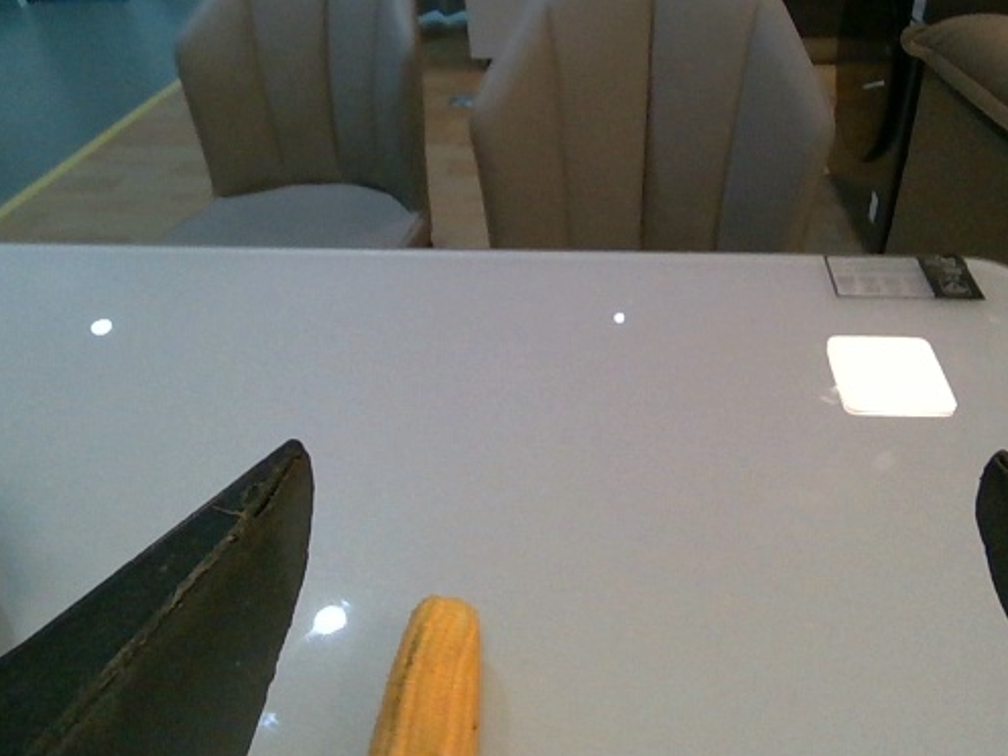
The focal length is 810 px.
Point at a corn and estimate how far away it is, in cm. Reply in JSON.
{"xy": [431, 687], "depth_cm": 36.6}
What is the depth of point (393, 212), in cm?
144.1
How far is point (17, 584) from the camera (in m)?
0.492
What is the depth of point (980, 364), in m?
0.676
